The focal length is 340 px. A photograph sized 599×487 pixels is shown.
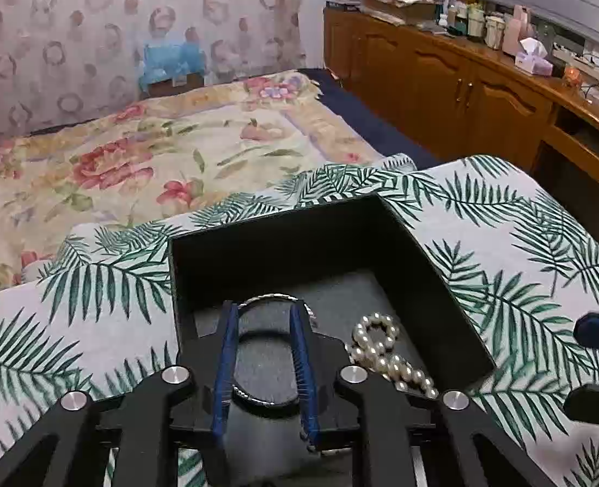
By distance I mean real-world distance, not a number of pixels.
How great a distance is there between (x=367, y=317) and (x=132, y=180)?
783 millimetres

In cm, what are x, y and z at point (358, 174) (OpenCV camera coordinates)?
(10.1, -11.5, 55.2)

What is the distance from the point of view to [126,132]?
3.192 feet

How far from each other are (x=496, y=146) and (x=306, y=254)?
124.4 centimetres

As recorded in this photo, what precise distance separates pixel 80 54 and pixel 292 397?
1.960 m

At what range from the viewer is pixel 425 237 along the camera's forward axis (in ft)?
0.850

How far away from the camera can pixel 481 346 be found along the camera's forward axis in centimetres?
13.3

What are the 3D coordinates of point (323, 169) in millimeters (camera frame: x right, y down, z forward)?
(46, -135, 605)

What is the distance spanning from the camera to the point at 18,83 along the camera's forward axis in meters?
1.195

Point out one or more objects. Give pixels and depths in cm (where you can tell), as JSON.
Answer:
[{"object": "silver bangle", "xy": [266, 301]}, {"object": "black box", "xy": [282, 238], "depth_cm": 19.5}, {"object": "leaf-print cloth", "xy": [538, 249], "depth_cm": 25.2}]

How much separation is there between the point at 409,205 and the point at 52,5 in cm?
194.5

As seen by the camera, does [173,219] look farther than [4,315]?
Yes

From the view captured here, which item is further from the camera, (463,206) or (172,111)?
(172,111)

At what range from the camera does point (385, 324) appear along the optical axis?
0.198 m

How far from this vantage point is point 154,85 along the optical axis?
1.520 m

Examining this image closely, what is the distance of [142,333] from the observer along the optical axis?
192 millimetres

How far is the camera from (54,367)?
16.5 centimetres

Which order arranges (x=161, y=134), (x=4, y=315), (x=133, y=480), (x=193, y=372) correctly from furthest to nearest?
(x=161, y=134)
(x=4, y=315)
(x=193, y=372)
(x=133, y=480)
